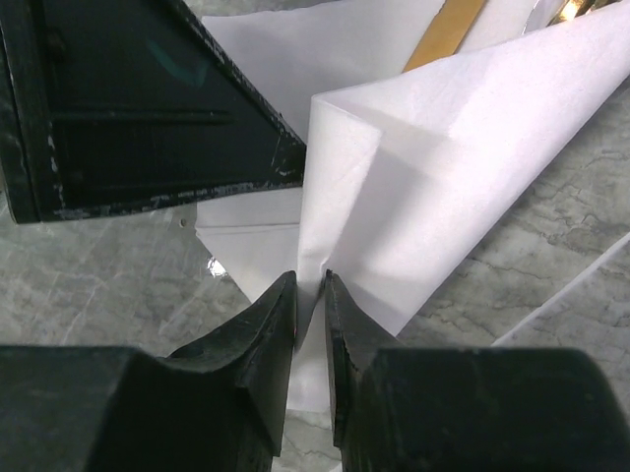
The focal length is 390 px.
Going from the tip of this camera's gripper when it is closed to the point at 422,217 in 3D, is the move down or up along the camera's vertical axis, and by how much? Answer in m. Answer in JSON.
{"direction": "up", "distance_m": 0.024}

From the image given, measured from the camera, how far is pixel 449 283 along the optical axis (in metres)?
0.154

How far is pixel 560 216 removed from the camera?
0.464ft

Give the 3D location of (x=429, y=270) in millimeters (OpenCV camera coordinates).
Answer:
(40, 14, 143)

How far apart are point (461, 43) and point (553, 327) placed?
11.7cm

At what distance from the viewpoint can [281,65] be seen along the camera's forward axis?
190 millimetres

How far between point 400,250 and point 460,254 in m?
0.022

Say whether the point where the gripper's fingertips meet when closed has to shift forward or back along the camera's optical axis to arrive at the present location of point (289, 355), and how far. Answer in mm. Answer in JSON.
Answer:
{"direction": "back", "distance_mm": 25}

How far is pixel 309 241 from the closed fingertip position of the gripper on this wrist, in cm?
1.9

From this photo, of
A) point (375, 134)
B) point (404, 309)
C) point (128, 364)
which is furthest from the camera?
point (404, 309)

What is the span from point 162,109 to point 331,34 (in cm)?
10.8

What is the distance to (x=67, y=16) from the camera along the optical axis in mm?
87

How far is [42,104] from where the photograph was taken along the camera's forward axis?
84 millimetres

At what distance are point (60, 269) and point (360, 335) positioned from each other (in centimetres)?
22.8

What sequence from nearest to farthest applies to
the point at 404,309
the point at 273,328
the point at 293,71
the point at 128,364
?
the point at 128,364, the point at 273,328, the point at 404,309, the point at 293,71

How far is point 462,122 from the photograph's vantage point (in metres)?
0.134

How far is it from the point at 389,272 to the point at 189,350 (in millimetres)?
87

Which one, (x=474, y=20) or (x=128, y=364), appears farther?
(x=474, y=20)

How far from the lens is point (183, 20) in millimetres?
99

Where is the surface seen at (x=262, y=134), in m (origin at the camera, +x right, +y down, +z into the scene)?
(-0.020, -0.032, 0.126)

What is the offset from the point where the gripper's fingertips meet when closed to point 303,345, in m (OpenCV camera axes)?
(-0.002, 0.025, 0.003)

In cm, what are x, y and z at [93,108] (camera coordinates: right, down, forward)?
(-5.7, -3.1, 9.5)

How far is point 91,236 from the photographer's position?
0.230 m

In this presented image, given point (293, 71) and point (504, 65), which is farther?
point (293, 71)

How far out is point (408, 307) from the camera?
149mm

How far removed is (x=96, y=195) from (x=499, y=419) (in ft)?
0.332

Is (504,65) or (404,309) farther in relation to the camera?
(404,309)
